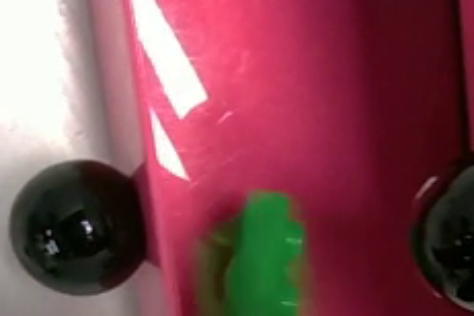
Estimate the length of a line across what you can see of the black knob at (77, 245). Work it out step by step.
Physical size ≈ 2.9 cm
Edge pixels: (77, 161), (77, 294)
Size in the image = 294 - 161 = 133 px
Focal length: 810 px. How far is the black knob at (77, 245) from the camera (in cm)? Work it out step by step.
Depth = focal length × physical size / size in the image = 810 × 2.9 / 133 = 17.7 cm
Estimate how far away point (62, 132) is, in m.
0.204
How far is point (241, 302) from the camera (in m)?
0.205
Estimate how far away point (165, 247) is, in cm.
16.2
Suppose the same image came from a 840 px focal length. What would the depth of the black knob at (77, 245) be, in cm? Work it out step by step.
Depth = focal length × physical size / size in the image = 840 × 2.9 / 133 = 18.3 cm
